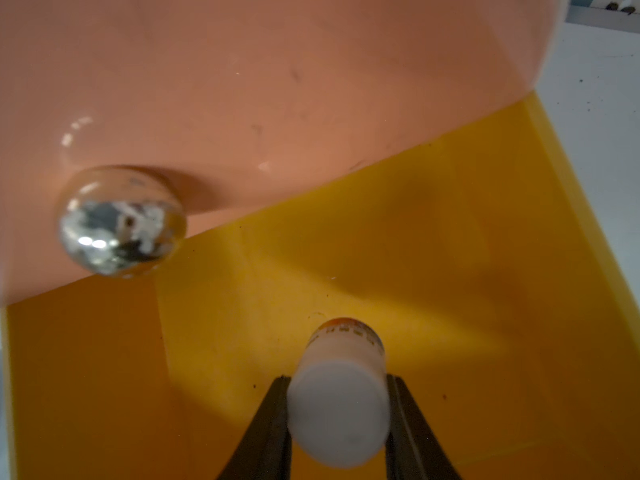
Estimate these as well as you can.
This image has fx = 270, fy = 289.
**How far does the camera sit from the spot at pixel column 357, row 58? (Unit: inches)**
~1.8in

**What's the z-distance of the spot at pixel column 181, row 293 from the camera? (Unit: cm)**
~18.4cm

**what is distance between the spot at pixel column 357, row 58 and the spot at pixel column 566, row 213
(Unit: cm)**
~7.8cm

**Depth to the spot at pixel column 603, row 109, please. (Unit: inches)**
~8.7in

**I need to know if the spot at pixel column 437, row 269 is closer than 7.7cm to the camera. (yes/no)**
no

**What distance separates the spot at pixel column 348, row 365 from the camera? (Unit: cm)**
~8.3cm

